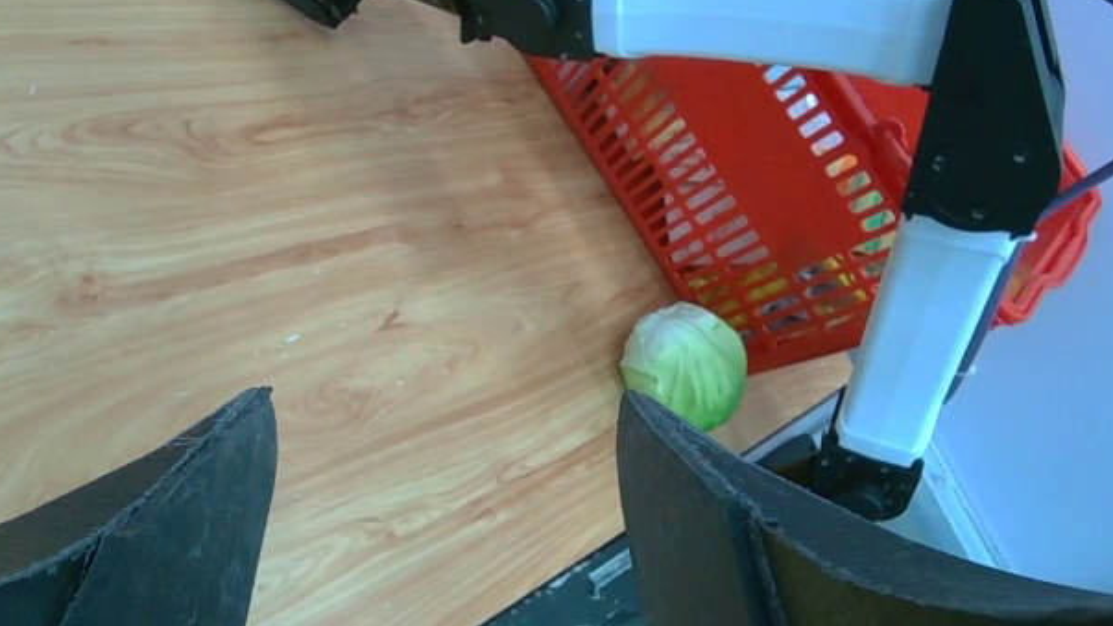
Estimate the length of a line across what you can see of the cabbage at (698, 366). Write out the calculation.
Actual size ~ 9.1 cm
Edges: (634, 331), (742, 391)
Size in pixels = sqrt((742 - 634)**2 + (391 - 331)**2) = 124 px
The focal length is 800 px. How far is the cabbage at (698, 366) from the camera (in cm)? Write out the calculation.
Depth = focal length * actual size / size in pixels = 800 * 9.1 / 124 = 58.7 cm
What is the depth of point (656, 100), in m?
0.655
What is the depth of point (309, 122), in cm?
58.7
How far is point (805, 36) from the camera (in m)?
0.407
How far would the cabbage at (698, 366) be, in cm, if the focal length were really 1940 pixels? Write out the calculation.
Depth = focal length * actual size / size in pixels = 1940 * 9.1 / 124 = 142.4 cm
